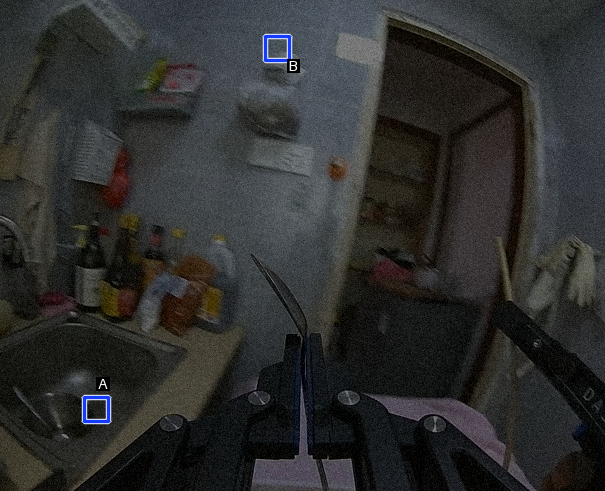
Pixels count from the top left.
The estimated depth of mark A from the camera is 397 millimeters.
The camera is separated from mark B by 757 millimeters.
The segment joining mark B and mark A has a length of 1113 millimeters.
